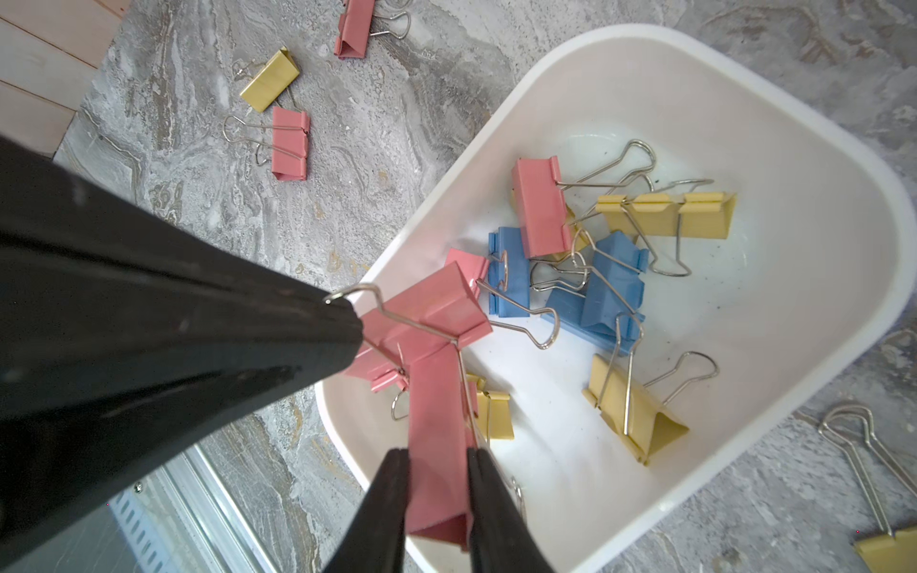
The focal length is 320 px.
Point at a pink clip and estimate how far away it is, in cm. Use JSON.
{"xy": [539, 201], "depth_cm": 17.7}
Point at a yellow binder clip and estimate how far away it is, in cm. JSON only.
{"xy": [638, 416], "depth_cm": 15.3}
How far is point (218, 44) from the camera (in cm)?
30.3
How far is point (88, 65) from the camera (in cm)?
38.3
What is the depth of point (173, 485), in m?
0.30
